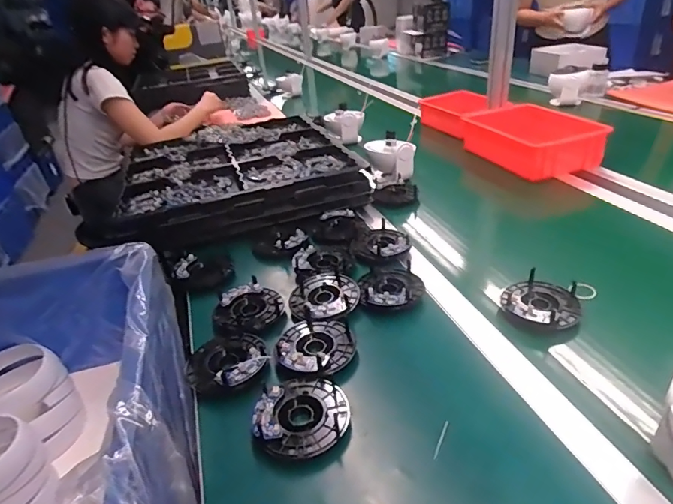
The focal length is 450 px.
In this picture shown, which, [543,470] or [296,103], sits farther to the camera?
[296,103]

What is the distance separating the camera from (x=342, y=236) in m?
0.816

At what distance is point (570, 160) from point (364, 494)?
33.44 inches

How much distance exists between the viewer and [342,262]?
2.437 feet

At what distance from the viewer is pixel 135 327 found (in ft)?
1.546

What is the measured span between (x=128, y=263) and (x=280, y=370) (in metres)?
0.242

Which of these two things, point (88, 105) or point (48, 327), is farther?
point (88, 105)

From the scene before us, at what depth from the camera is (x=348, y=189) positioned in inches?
34.62

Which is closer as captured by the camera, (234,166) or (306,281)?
(306,281)

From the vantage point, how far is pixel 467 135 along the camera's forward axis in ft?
3.854

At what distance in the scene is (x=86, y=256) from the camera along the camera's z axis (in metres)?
0.598

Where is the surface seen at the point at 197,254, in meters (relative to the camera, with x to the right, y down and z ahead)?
(-0.246, 0.005, 0.797)

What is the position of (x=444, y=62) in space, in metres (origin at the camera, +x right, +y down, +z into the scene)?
(0.587, -1.032, 2.462)

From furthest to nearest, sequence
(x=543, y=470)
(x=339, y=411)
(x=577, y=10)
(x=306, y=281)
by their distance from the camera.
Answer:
1. (x=577, y=10)
2. (x=306, y=281)
3. (x=339, y=411)
4. (x=543, y=470)

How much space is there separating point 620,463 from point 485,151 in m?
0.794

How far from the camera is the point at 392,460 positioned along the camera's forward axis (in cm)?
45.1

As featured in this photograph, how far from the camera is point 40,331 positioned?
617mm

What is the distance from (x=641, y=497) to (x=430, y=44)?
7.698 ft

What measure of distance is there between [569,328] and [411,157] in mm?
550

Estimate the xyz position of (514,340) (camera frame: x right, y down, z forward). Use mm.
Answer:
(237, 117, 601)

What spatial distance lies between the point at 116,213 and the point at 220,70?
156.9cm

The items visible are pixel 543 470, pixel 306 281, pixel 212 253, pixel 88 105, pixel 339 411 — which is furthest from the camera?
pixel 88 105

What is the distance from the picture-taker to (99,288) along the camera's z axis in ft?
1.998
